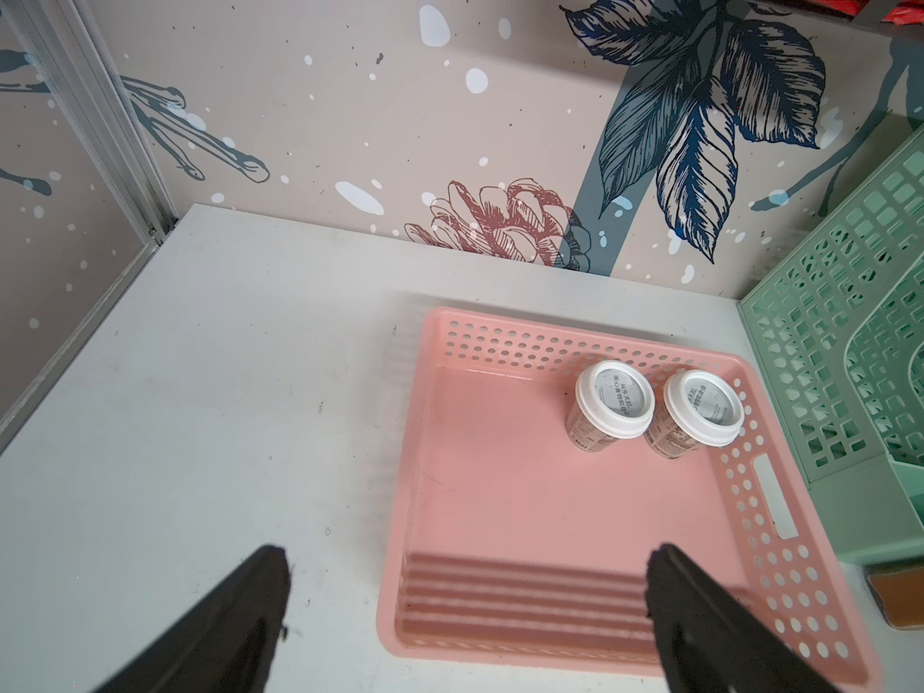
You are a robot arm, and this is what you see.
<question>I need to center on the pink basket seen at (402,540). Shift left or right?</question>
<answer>left</answer>
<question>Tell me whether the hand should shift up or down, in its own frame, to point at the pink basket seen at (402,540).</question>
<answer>down</answer>
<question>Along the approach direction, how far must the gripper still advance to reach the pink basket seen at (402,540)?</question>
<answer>~11.3 cm</answer>
